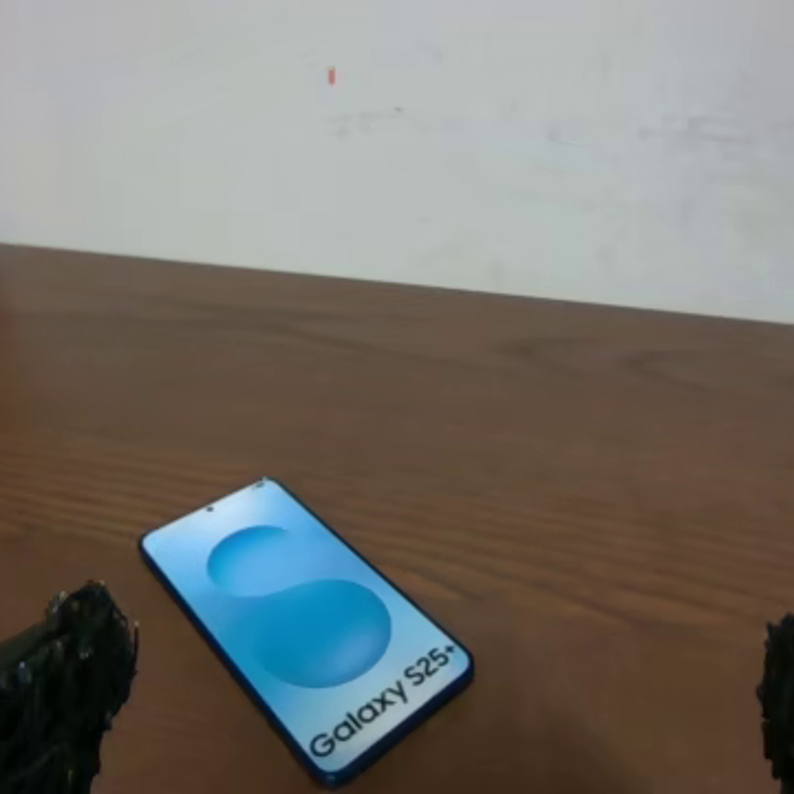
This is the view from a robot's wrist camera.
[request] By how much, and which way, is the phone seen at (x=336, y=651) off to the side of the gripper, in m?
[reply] 0.043 m to the left
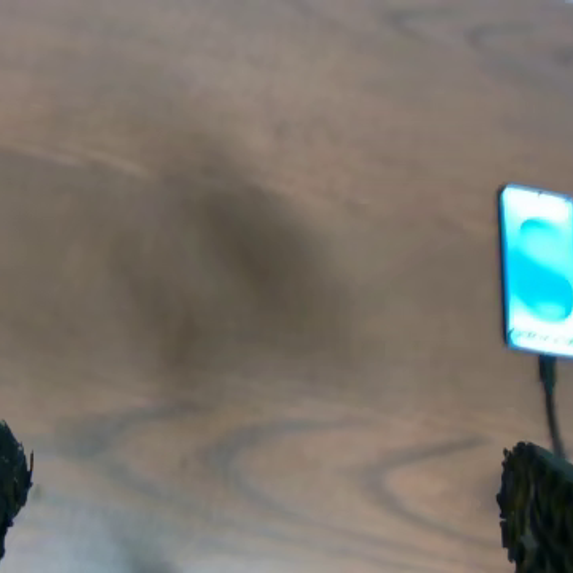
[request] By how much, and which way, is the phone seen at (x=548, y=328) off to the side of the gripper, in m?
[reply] 0.239 m to the right
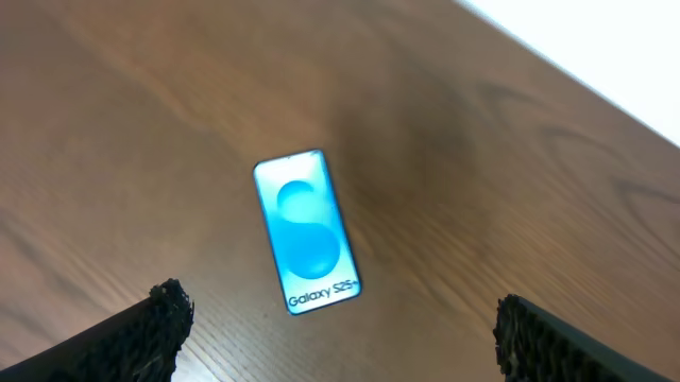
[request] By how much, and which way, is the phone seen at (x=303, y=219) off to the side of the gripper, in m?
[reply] 0.040 m to the left
